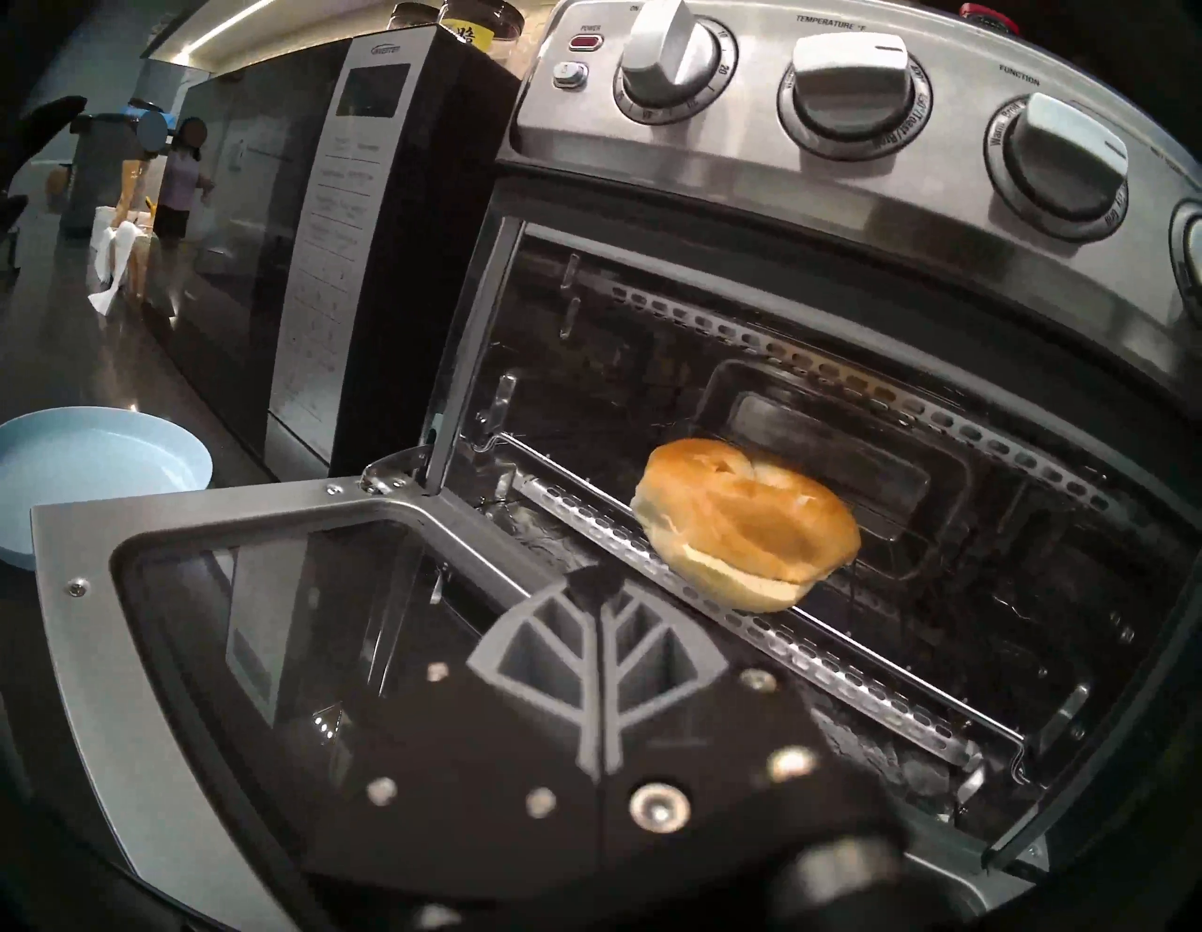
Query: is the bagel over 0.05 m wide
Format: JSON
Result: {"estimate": true}
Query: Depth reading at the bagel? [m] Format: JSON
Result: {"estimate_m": 0.157}
